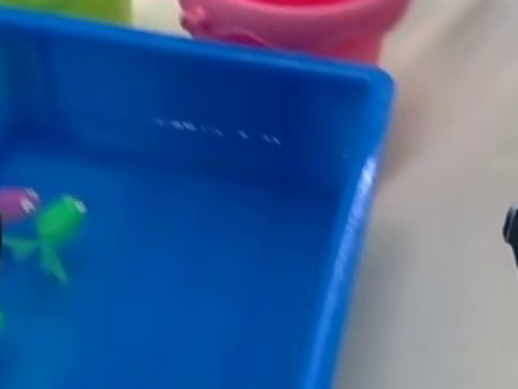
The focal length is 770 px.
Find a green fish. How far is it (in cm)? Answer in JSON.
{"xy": [61, 219], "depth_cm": 33.1}
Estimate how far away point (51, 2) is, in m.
0.35
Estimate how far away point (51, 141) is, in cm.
37.8
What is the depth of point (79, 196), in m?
0.36
